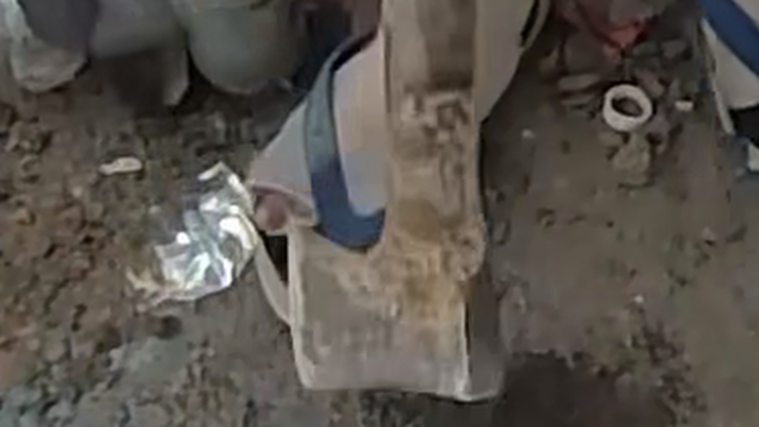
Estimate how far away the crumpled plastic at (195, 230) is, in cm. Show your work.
Edges: (132, 290), (244, 187)
Actual size: about 8.4 cm
Size in pixels = sqrt((244 - 132)^2 + (290 - 187)^2) = 152 px
Focal length: about 1370 px
Depth = focal length * actual size / size in pixels = 1370 * 8.4 / 152 = 75.7 cm
